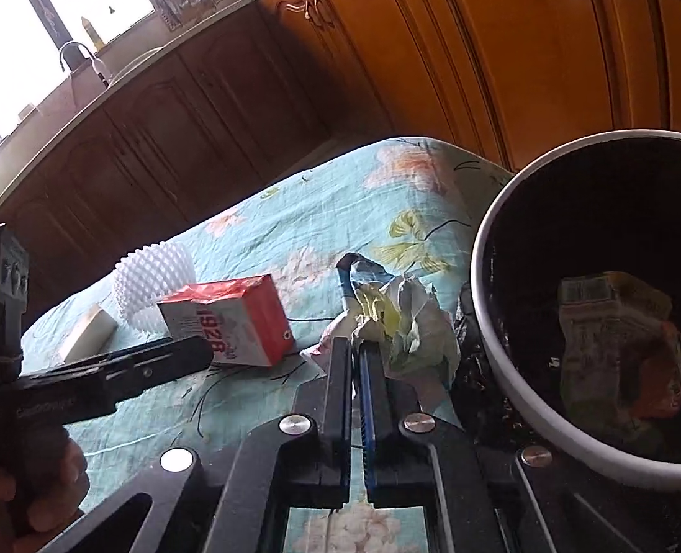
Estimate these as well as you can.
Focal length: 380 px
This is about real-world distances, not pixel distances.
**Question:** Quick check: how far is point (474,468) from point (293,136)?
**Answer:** 1.601 metres.

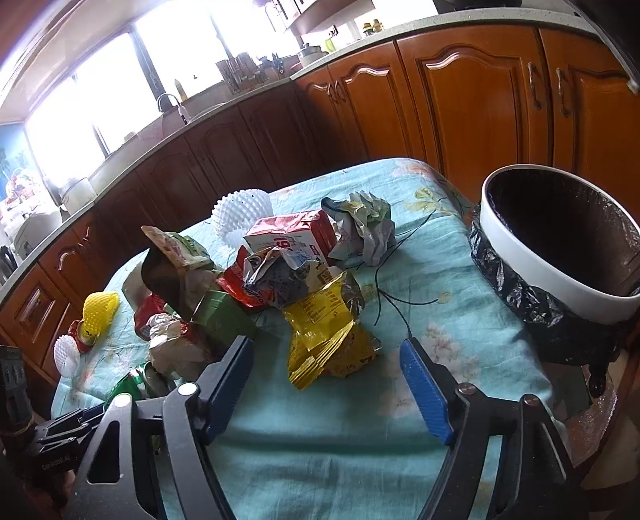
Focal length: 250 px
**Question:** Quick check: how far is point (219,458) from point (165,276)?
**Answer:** 0.132 metres.

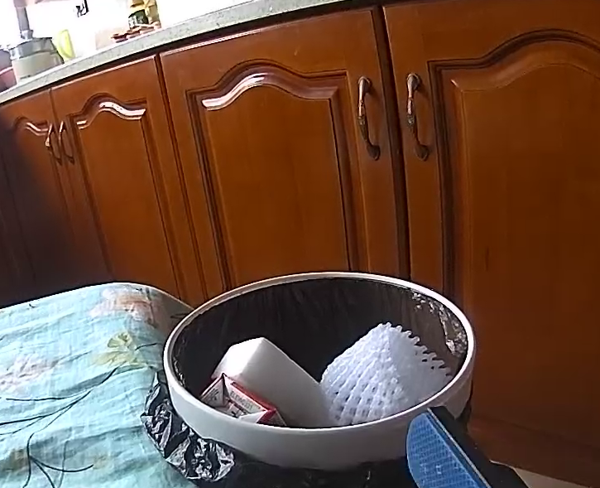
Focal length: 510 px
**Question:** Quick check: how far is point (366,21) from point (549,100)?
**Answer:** 0.256 metres.

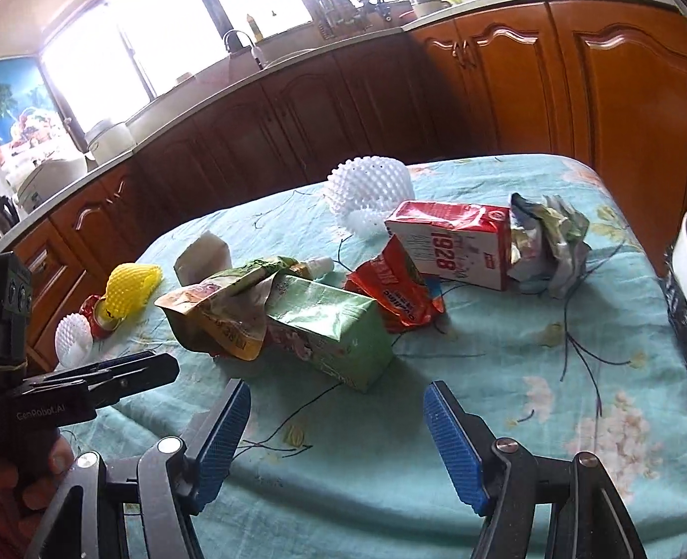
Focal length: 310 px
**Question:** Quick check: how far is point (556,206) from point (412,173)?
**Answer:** 0.242 metres.

